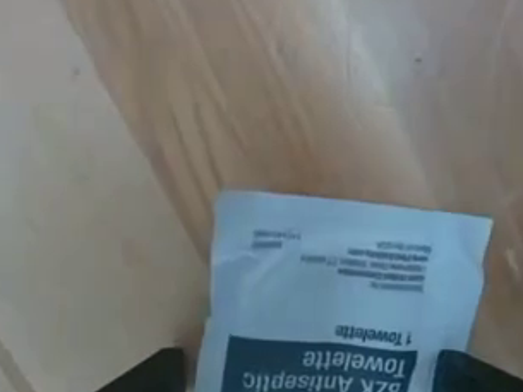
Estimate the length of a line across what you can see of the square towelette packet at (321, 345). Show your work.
Real size: about 4.3 cm
Endpoints: (204, 329), (435, 361)
Size in the image = sqrt((435 - 204)^2 + (361 - 329)^2) = 233 px
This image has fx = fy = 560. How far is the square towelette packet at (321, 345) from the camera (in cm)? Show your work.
Distance = focal length * real size / size in the image = 560 * 4.3 / 233 = 10.3 cm
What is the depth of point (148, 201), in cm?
9.9
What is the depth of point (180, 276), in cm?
10.2
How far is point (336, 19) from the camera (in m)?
0.091
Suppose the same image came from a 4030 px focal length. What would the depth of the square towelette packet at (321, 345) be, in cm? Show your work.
Distance = focal length * real size / size in the image = 4030 * 4.3 / 233 = 74.4 cm
